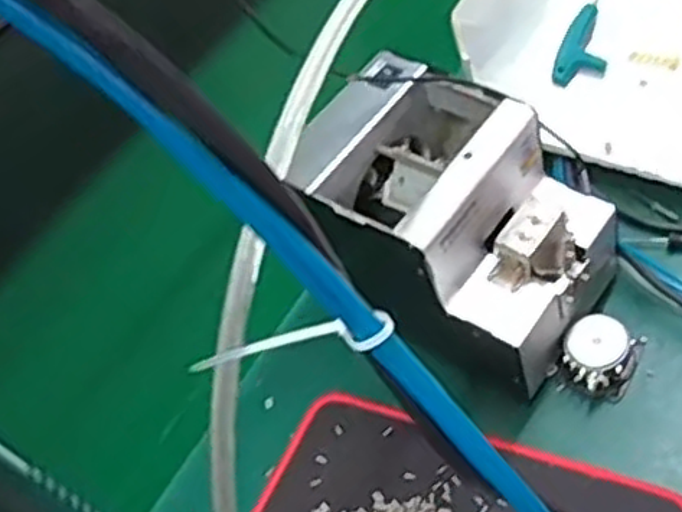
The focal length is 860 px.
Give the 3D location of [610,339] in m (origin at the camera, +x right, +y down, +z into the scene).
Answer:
(0.177, 0.055, 0.541)

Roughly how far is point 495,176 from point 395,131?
82 millimetres

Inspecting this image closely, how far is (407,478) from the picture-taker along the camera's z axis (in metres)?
0.556

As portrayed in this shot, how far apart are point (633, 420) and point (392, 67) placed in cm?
28.1

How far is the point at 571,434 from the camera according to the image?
0.540 meters

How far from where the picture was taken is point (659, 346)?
0.560 meters

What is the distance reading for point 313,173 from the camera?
0.538 meters

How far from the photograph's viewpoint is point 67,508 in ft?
0.836

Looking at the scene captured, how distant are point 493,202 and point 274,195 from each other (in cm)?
34.0

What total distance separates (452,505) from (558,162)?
0.915 feet

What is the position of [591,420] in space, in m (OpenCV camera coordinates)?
(0.165, 0.109, 0.542)

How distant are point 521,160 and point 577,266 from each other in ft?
0.252

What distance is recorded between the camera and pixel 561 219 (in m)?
0.532

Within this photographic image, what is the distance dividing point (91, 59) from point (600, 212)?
0.421 m

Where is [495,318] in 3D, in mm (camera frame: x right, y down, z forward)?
(95, 38, 521)

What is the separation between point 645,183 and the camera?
627 millimetres

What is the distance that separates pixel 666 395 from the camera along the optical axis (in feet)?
1.758

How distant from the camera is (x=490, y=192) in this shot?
524 millimetres
